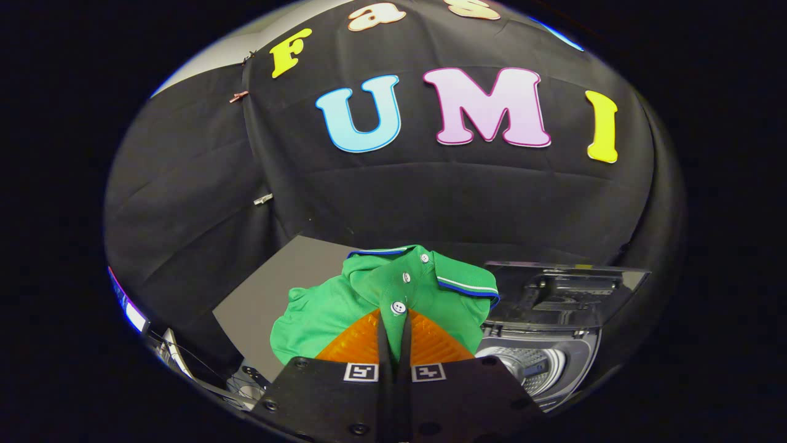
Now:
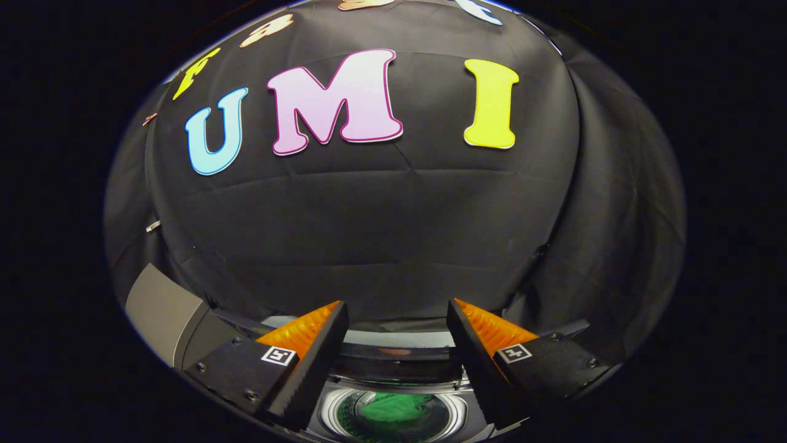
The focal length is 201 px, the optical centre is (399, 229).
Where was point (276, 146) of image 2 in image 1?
[441, 136]
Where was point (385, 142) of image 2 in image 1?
[537, 148]
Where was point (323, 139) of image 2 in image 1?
[488, 137]
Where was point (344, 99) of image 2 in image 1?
[506, 108]
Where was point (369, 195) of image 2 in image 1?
[519, 188]
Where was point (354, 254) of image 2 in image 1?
[494, 234]
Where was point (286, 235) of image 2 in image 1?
[436, 214]
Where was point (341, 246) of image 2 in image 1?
[486, 227]
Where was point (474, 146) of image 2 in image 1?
[593, 159]
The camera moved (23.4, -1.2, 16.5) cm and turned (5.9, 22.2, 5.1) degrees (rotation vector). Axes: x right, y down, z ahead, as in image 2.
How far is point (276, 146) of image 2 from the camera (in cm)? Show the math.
Same point in image 1: (441, 136)
Lens distortion: too large to triangulate
Depth ≈ 47.6 cm
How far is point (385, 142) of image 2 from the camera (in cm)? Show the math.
Same point in image 1: (537, 148)
Lens distortion: too large to triangulate
Depth ≈ 48.1 cm
